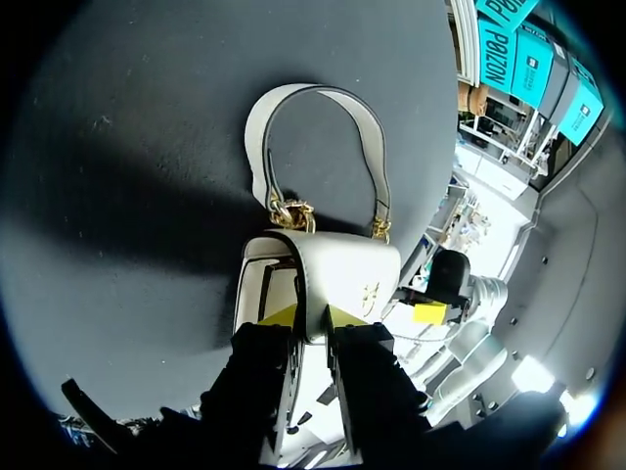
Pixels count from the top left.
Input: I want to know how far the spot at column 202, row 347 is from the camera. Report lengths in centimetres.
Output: around 13.7 centimetres
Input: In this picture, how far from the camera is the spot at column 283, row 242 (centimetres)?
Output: around 10.6 centimetres
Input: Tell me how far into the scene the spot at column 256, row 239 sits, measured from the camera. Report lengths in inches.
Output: around 4.3 inches
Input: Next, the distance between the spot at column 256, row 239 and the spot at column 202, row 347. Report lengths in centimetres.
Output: around 11.4 centimetres
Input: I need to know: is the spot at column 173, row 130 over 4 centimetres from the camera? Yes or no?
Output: yes
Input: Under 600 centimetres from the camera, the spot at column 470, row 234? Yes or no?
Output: yes
